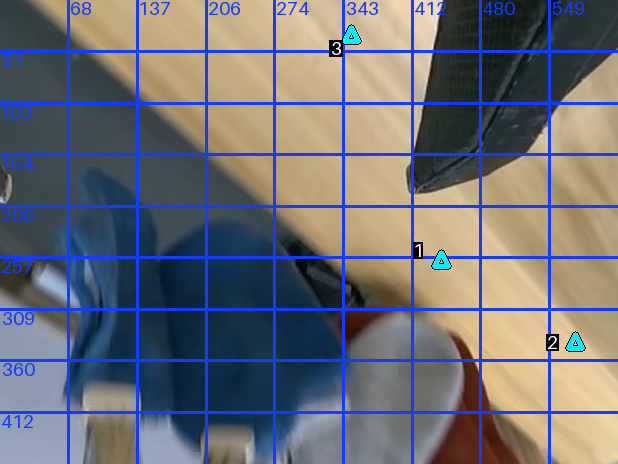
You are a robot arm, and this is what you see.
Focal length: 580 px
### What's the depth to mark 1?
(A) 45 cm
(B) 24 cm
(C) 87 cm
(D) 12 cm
A

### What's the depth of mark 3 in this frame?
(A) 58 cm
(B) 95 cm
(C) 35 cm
C

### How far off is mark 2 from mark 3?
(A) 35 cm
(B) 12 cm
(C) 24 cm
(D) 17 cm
A

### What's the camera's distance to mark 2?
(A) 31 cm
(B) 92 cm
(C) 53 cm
C

